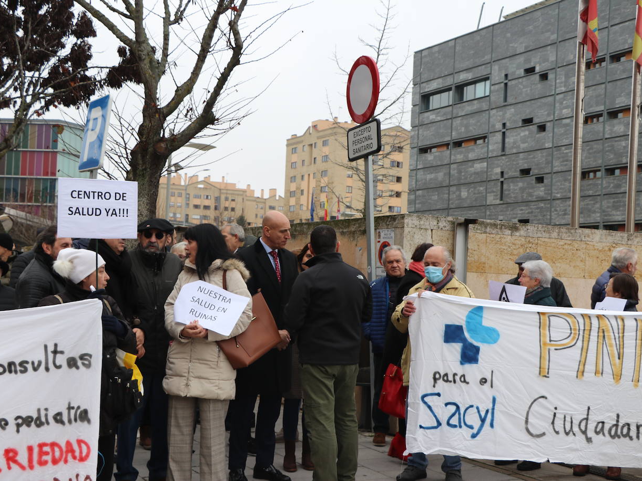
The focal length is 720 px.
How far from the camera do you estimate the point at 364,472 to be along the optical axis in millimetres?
6054

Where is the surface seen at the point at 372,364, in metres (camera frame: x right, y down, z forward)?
(0.50, 1.20, 7.01)

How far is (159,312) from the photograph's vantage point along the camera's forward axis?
542 cm

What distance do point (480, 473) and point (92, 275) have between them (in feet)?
11.9

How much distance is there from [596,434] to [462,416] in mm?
1057

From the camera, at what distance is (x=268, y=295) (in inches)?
233

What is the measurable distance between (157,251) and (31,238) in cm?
3695

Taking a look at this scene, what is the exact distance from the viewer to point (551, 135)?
4343 centimetres

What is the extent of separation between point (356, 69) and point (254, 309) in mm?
2894

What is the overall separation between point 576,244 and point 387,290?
4692mm

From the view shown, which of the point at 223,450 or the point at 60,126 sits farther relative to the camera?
the point at 60,126

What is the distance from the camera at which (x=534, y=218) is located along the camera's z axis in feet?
146

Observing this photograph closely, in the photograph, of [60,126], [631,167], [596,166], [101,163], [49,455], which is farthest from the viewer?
[596,166]

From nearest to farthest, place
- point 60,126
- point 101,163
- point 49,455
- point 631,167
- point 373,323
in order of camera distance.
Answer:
point 49,455 → point 101,163 → point 373,323 → point 60,126 → point 631,167

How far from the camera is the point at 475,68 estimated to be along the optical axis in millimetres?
47880

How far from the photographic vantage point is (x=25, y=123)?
47.1ft

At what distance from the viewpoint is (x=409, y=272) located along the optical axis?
6.65 meters

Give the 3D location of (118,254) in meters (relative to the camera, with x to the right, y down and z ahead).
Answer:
(-1.53, 0.11, 5.47)

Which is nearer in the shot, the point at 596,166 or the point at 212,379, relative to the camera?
the point at 212,379

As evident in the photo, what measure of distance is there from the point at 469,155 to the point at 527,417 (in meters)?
44.4

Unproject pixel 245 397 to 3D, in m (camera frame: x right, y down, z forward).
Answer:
(-0.59, 1.24, 5.68)

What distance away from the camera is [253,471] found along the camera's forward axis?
603cm

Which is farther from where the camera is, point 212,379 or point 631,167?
point 631,167
